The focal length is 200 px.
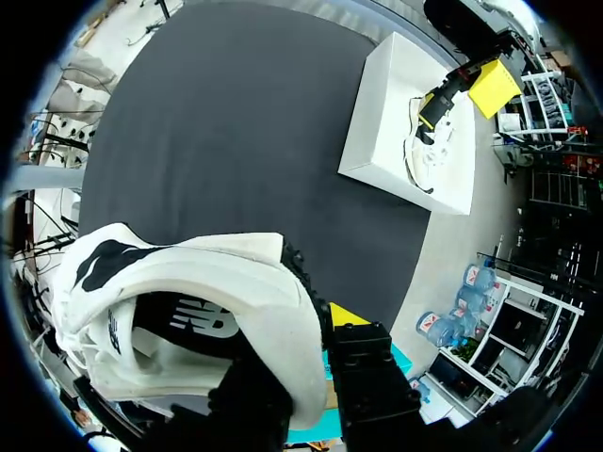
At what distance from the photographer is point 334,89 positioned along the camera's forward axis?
1.236 feet

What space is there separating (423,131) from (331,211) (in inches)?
12.57

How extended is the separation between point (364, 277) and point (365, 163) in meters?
0.286

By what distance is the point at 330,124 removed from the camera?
38.9 cm

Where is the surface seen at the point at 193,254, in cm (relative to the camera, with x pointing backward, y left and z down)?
(-7.6, 5.5, 1.0)

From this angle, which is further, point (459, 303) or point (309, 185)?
point (459, 303)

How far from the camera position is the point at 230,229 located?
0.368 metres

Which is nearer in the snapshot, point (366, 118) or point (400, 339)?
point (366, 118)

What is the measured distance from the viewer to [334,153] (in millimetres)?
401

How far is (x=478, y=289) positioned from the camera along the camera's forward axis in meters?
1.631

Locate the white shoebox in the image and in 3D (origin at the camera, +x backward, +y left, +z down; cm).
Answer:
(406, 131), at (-44.2, -24.3, -26.9)

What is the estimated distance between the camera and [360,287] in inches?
18.65

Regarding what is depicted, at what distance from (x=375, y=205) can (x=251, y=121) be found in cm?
33.3

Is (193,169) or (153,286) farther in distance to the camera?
(193,169)

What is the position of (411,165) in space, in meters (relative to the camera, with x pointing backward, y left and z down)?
(-0.439, -0.241, -0.168)

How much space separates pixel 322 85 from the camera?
1.206 ft

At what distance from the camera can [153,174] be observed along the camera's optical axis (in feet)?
0.979

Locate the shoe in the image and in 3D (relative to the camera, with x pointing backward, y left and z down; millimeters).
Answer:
(218,273), at (-71, 39, 17)

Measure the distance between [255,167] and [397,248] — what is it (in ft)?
1.285
